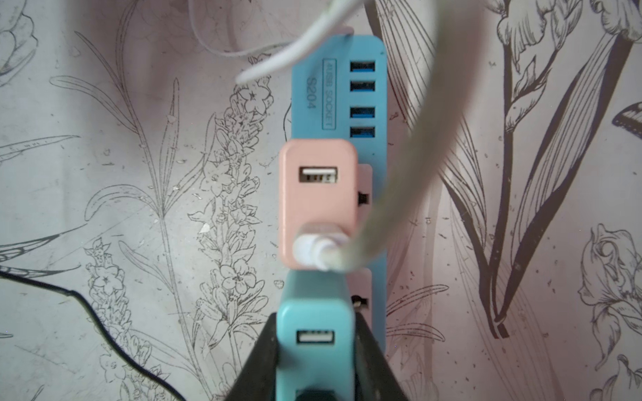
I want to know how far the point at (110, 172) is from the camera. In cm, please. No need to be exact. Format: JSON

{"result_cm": 15}

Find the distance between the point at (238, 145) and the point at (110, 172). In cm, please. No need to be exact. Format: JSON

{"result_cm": 8}

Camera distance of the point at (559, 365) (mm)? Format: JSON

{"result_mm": 157}

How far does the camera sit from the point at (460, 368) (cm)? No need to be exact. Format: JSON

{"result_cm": 16}

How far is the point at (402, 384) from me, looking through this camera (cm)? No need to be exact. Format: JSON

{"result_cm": 16}

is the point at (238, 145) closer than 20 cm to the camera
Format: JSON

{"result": true}

